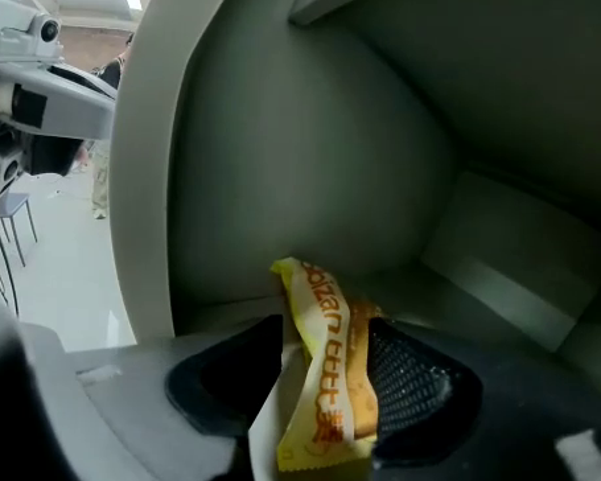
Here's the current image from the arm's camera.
Operator: Would point <385, 259> be farther from the viewpoint than the yellow snack packet seen at <329, 352>?
Robot: yes
Operator: Next, the distance between point <498, 272> and the yellow snack packet seen at <329, 352>. (Unit: centimetres)
Robot: about 32.3 cm
Operator: Which is farther from the spot the photo was taken from, point <445, 231> or point <194, 81>?
Robot: point <445, 231>
Operator: Of point <498, 272> and point <394, 94>, which has the smaller depth?
Robot: point <394, 94>
Operator: quick check: point <440, 131> or point <362, 136> closer to cam?
Robot: point <362, 136>
